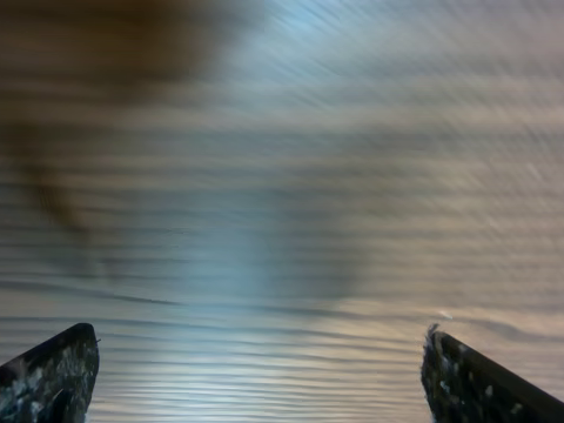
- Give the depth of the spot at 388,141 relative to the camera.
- 10.2 cm.
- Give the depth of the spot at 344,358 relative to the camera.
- 14.4 cm.
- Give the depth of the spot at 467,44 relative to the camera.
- 9.4 cm.
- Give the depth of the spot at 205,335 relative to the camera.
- 12.3 cm.
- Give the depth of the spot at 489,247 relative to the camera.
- 13.0 cm.
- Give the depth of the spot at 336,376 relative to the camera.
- 14.9 cm.
